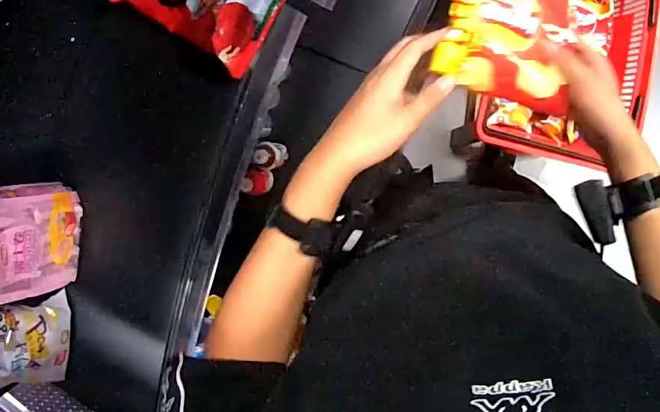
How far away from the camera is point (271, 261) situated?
15.96 inches

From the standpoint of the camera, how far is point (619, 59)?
777mm

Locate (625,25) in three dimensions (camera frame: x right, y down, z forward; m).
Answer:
(0.603, -0.373, 0.759)

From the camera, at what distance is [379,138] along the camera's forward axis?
40.0 cm

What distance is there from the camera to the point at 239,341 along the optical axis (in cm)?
40.0

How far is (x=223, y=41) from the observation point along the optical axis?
47.0cm

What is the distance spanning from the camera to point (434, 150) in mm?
1401

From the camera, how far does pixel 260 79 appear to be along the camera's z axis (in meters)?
0.522

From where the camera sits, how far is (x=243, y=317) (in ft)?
1.321

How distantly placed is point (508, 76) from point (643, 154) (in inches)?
6.47

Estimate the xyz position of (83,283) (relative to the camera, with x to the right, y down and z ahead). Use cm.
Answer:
(-36.7, 11.7, 60.5)

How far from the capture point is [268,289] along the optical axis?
40.4 cm

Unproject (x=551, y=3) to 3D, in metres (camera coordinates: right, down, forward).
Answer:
(0.225, -0.211, 0.406)
